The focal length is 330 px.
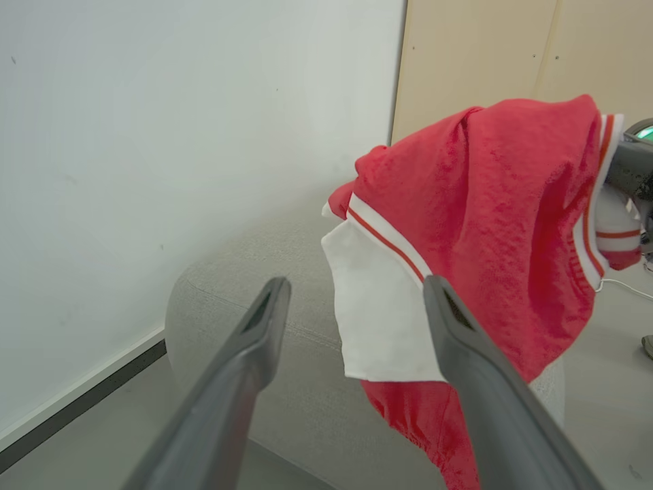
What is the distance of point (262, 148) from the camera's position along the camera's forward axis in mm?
908

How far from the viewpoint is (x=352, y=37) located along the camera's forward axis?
114.8cm

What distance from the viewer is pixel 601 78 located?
3.552ft

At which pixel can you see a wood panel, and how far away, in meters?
(477, 47), 1.224 meters

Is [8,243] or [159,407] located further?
[159,407]

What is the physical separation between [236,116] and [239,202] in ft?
0.686

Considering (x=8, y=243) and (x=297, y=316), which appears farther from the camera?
(x=8, y=243)

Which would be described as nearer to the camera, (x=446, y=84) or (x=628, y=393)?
(x=628, y=393)

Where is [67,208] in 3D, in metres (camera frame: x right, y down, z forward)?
(-0.415, -0.058, 0.547)

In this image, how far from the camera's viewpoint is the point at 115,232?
62.5 cm

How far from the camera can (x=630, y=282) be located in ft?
3.573

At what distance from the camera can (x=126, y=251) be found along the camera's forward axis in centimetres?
65.1

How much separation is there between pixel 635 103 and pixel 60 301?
171.0 centimetres

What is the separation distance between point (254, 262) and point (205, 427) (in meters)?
0.447

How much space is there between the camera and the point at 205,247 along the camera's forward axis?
2.677 ft

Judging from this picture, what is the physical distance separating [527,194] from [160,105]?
0.673m

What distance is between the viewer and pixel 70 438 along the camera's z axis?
59.3 centimetres

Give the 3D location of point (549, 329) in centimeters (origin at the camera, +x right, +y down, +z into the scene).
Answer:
(12.5, 4.7, 17.3)
